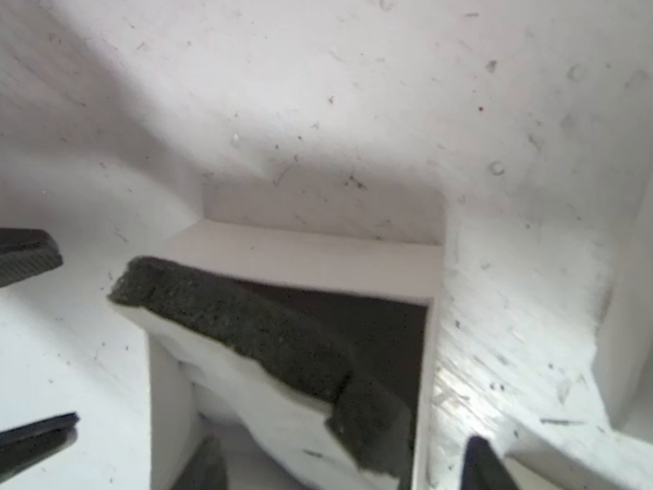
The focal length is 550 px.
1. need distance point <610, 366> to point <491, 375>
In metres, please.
That's roughly 0.036 metres.
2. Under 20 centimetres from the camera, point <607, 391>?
yes
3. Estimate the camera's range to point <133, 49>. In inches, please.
The depth is 6.2 inches.
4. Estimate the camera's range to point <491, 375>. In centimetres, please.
16.0 centimetres, roughly.
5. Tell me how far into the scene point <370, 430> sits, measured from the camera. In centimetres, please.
The camera is 11.1 centimetres from point <370, 430>.
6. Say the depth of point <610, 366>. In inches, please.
I'd say 5.1 inches.
